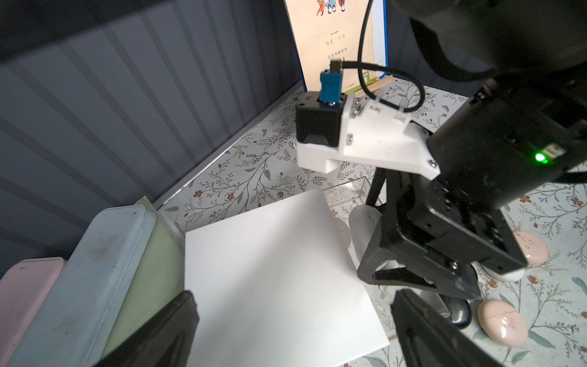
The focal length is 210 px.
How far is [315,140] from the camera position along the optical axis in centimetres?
13.6

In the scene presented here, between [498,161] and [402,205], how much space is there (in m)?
0.047

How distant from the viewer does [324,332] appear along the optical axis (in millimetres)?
169

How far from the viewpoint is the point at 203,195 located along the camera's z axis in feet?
1.448

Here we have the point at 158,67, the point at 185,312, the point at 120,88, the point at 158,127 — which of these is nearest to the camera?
the point at 185,312

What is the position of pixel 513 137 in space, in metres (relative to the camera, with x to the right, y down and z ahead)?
(0.100, -0.019, 0.093)

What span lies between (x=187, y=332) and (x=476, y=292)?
0.500 feet

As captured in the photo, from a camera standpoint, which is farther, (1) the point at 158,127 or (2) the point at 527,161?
(1) the point at 158,127

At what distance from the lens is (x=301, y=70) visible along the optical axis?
39.0 centimetres

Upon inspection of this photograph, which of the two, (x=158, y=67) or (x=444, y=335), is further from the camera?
(x=158, y=67)

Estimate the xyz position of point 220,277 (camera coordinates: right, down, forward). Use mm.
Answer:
(-71, 86, 202)

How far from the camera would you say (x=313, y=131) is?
0.133 metres

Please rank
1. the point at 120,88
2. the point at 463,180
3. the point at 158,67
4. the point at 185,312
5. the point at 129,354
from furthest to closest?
the point at 158,67, the point at 120,88, the point at 463,180, the point at 185,312, the point at 129,354

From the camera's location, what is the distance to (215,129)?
1.696ft

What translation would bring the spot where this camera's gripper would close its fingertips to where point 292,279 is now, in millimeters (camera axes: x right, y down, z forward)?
(-1, 34, 99)

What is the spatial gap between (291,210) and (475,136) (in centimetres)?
17.0

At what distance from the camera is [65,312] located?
225mm

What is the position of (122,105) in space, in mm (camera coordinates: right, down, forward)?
(-290, -124, 350)

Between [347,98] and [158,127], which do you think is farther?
[158,127]

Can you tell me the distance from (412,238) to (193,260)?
8.01 inches

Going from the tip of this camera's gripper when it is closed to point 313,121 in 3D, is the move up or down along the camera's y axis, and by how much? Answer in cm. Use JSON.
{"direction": "up", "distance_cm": 8.6}

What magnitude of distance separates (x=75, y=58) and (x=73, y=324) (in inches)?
12.44

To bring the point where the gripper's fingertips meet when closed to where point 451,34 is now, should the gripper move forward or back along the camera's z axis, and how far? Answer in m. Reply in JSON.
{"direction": "back", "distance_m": 0.021}

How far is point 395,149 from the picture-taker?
0.412ft

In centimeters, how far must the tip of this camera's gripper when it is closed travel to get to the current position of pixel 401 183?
9.0

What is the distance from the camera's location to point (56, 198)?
33.4 cm

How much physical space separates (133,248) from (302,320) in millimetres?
234
